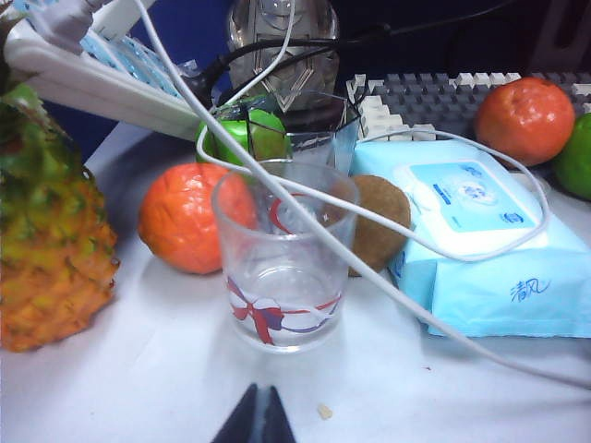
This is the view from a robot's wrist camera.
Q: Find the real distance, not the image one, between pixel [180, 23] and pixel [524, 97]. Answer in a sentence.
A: My estimate is 38 cm.
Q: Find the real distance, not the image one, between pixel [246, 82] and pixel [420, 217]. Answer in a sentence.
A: My estimate is 24 cm.
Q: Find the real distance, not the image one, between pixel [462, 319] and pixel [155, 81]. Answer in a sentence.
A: My estimate is 30 cm.
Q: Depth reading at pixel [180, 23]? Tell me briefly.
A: Somewhere near 49 cm.
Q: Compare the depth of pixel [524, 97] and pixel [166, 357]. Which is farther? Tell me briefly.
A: Probably pixel [524, 97].
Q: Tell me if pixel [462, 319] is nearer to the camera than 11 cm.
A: nope
